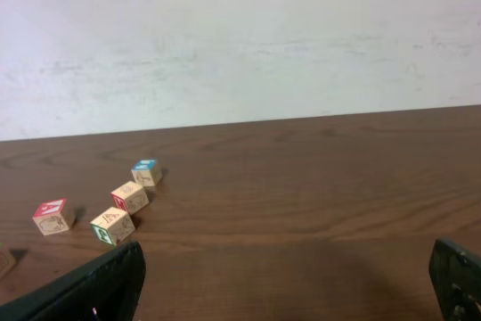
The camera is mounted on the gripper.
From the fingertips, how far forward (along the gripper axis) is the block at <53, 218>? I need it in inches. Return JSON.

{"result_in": 8.4}

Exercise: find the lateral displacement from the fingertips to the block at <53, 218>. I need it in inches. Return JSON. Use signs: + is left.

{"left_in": 11.0}

